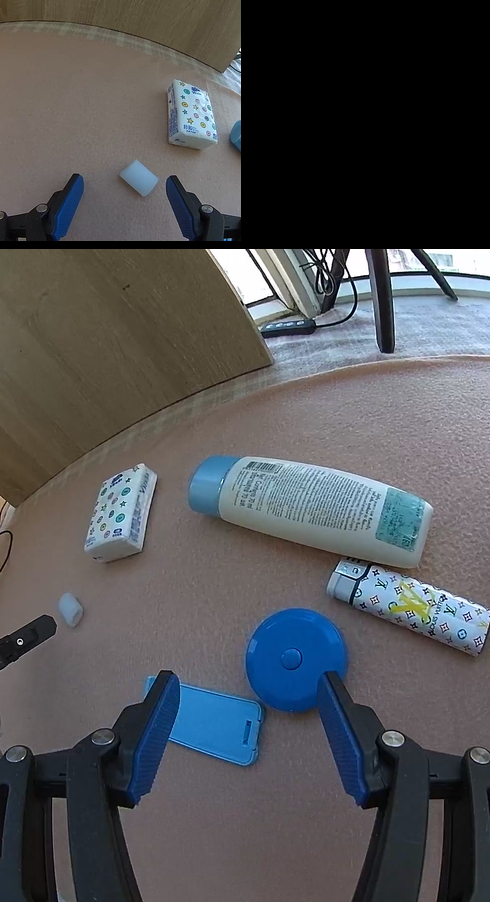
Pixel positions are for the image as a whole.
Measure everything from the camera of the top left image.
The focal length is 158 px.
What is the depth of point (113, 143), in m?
0.15
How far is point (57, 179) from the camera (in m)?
0.12
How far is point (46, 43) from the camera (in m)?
0.18
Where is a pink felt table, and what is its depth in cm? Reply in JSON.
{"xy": [22, 114], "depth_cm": 13.5}
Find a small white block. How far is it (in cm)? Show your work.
Position in the image: (139, 178)
Edges: (131, 186), (147, 168)
Apparent size = sqrt((147 - 131)^2 + (186 - 168)^2) = 24 px
Physical size ≈ 2.1 cm
Depth = focal length * physical size / apparent size = 158 * 2.1 / 24 = 13.8 cm
